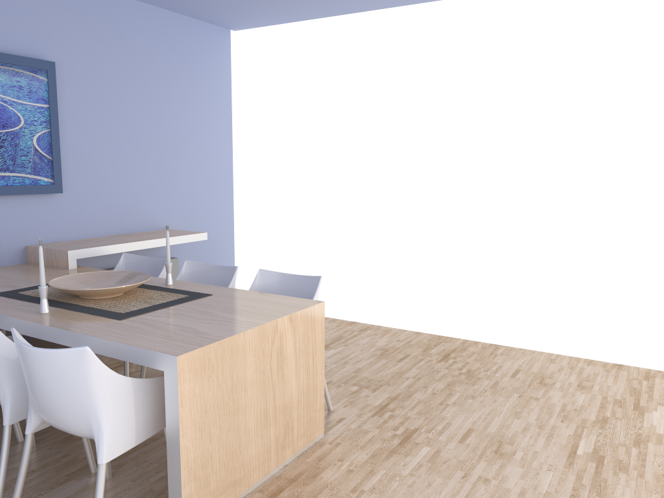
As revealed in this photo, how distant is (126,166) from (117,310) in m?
2.26

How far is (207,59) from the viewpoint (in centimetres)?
531

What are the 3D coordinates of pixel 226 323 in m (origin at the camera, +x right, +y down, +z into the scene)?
(-0.45, 0.32, 2.48)

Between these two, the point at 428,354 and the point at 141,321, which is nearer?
the point at 141,321

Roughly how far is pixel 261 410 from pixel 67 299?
1.19 meters

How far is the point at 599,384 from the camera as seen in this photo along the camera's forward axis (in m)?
3.73

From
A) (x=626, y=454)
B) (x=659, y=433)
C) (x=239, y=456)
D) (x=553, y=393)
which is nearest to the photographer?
(x=239, y=456)

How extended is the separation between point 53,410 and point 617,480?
2383 mm

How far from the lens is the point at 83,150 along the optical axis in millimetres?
4288

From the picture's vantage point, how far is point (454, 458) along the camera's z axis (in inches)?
109

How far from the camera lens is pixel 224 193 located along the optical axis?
18.5 feet

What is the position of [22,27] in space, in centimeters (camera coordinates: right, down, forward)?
(-206, -147, 382)

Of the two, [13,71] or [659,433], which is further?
[13,71]

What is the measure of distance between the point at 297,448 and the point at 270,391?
0.42 metres

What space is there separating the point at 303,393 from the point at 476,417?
108cm

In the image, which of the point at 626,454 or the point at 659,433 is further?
the point at 659,433

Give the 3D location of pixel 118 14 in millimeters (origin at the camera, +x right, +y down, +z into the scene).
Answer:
(-1652, -1817, 4458)

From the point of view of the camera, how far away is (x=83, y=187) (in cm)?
431

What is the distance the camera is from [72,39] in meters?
4.14

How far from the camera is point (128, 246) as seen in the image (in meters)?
4.13

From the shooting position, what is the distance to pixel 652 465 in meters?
2.72

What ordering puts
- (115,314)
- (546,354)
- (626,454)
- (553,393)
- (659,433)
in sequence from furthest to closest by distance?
(546,354) → (553,393) → (659,433) → (626,454) → (115,314)

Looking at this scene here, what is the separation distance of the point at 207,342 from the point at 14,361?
0.79 meters
